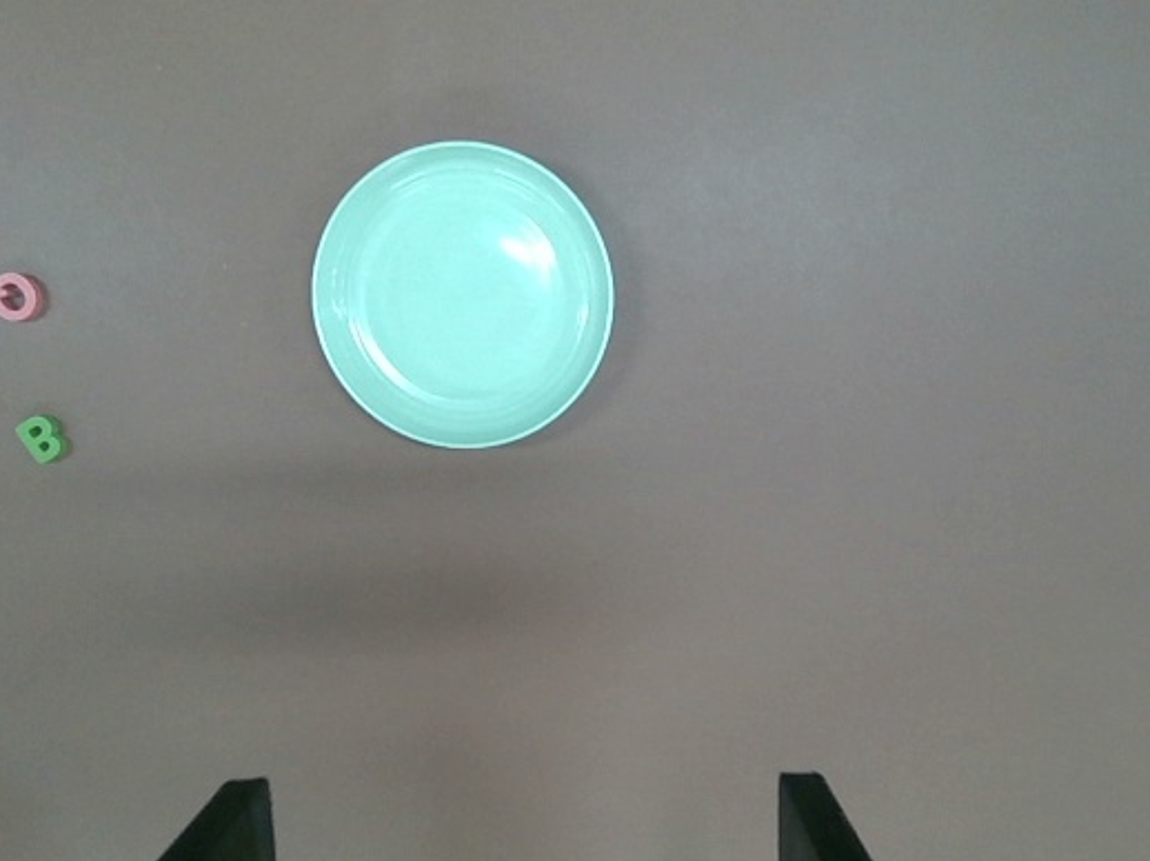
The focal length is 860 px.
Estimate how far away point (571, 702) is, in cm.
64.3
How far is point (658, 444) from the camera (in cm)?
60.5
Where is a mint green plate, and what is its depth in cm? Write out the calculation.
Position in the image: (460, 285)
Edges: (462, 143), (462, 447)
Apparent size = 447 − 143 = 304 px
Physical size ≈ 19.8 cm
Distance from the camera = focal length × physical size / apparent size = 860 × 19.8 / 304 = 56.0 cm
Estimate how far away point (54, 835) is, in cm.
67.2
